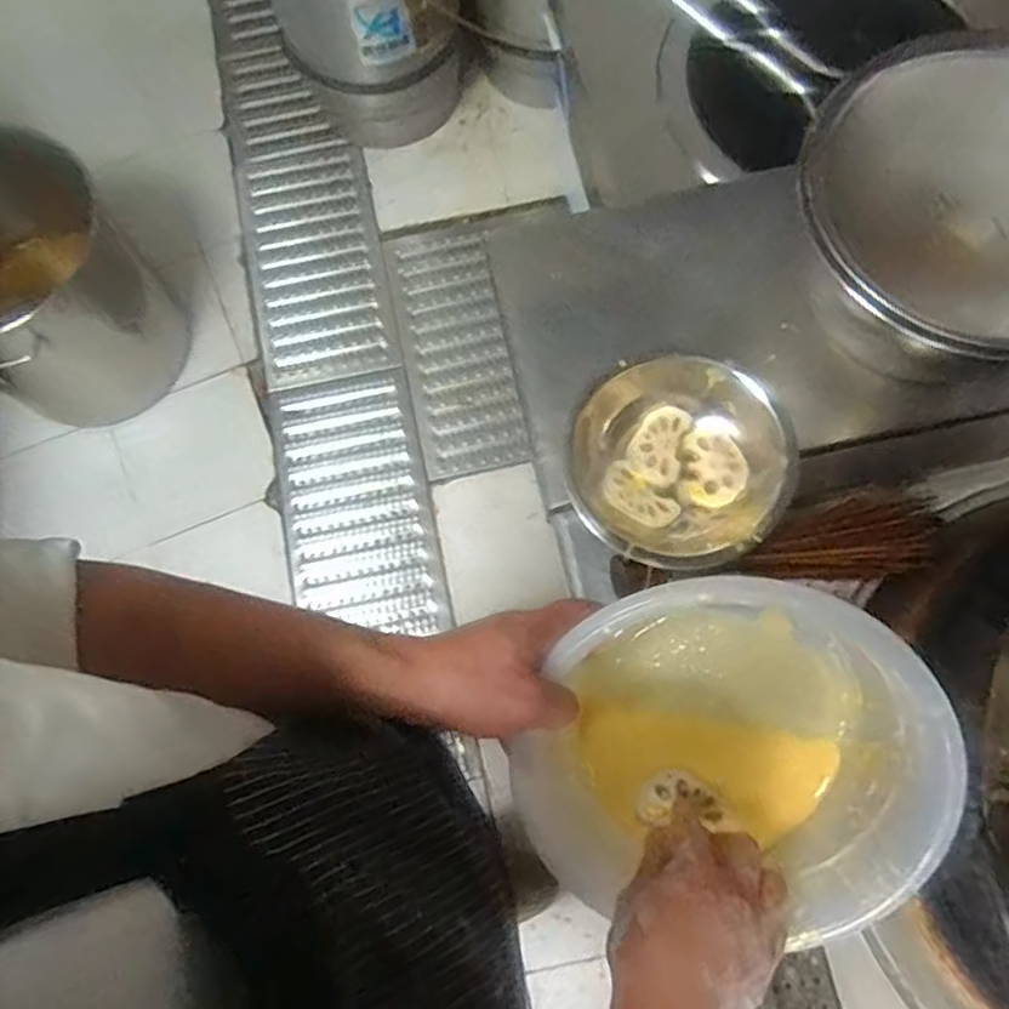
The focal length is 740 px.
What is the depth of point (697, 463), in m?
0.618
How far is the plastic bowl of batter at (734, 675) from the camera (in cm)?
49.9
